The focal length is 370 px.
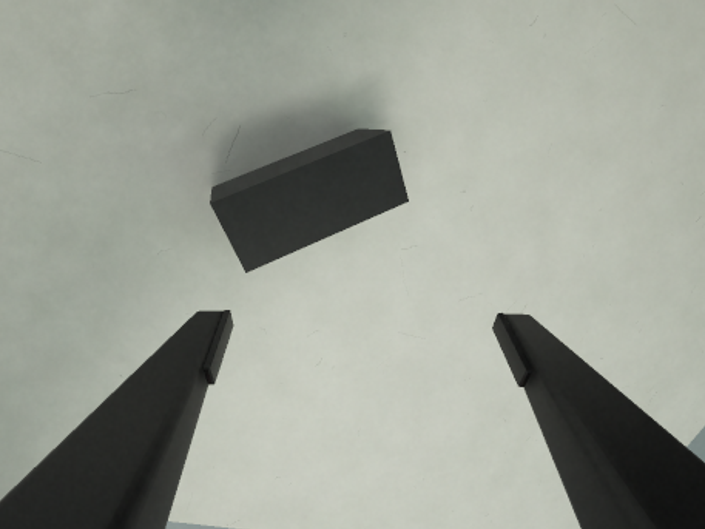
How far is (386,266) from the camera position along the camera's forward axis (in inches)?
11.20

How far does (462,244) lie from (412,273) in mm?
48

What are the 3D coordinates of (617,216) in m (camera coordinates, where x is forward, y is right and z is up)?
(0.346, 0.246, 0.044)

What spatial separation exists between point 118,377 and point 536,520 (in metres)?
0.548

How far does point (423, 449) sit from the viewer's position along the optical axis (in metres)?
0.374

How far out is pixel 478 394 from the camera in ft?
1.218

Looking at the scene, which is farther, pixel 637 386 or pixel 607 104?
pixel 637 386

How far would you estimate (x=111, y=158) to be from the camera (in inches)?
7.96

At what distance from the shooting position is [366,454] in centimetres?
35.0

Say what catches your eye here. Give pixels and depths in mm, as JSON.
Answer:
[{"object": "block", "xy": [309, 196], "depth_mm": 194}]

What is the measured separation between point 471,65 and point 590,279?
0.793 ft

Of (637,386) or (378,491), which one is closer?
(378,491)

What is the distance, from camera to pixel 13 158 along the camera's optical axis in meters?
0.188

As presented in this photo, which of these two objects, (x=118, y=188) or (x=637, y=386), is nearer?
(x=118, y=188)

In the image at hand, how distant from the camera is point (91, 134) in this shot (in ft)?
0.642

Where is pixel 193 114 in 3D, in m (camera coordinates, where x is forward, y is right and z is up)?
(0.208, -0.091, 0.086)

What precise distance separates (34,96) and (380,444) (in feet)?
1.184

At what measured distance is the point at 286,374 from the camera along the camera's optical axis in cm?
28.9
